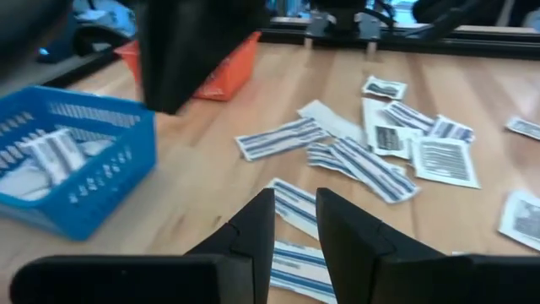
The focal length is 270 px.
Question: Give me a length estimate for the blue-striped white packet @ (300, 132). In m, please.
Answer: 0.087 m

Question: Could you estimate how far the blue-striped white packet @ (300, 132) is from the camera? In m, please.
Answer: 0.283 m

